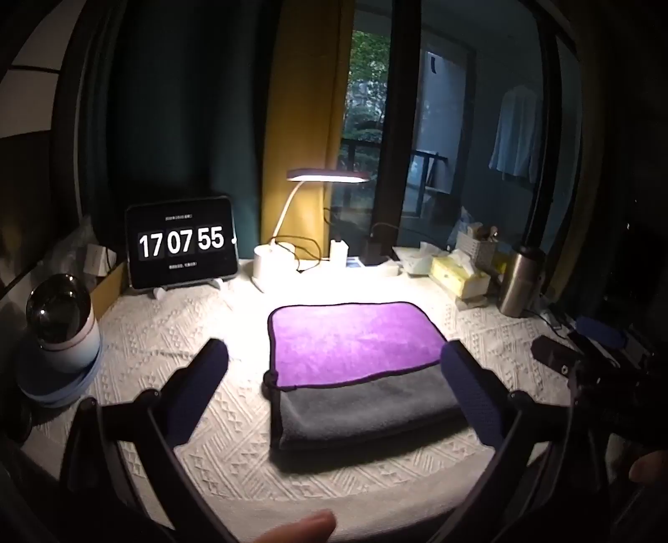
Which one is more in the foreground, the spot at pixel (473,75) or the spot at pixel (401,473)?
spot at pixel (401,473)
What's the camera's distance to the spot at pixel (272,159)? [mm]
496
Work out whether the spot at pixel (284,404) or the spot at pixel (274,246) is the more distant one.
spot at pixel (274,246)
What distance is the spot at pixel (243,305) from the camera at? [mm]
466
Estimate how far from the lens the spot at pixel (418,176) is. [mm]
2301
